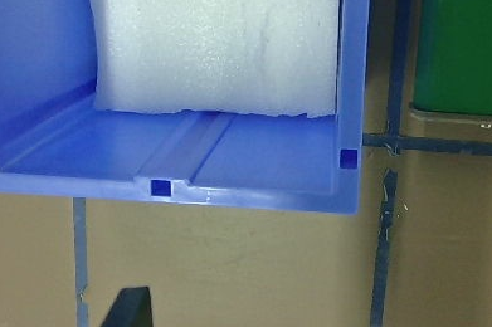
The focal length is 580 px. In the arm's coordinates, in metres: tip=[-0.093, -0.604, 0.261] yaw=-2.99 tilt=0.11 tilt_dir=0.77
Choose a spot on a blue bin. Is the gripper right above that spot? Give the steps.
Blue bin: pixel (40, 136)
Going straight down, the gripper lands at: (331, 154)
Offset right in the image: about -0.173 m
Offset up in the image: about -0.001 m
Image right, in the arm's axes = (cos(yaw), sin(yaw)) = (cos(-2.99), sin(-2.99)) = (-0.989, -0.151)
Image up, in the arm's axes = (-sin(yaw), cos(yaw)) = (0.151, -0.989)
Move = offset right * image right + offset up * image up = -0.173 * (-0.989, -0.151) + (-0.001) * (0.151, -0.989) = (0.171, 0.027) m
Goal = tip + move = (-0.093, -0.604) + (0.171, 0.027) = (0.078, -0.577) m
Length of the move = sqrt(0.171^2 + 0.027^2) = 0.173 m
Lined up (within 0.02 m)? 0.173 >= 0.02, so no
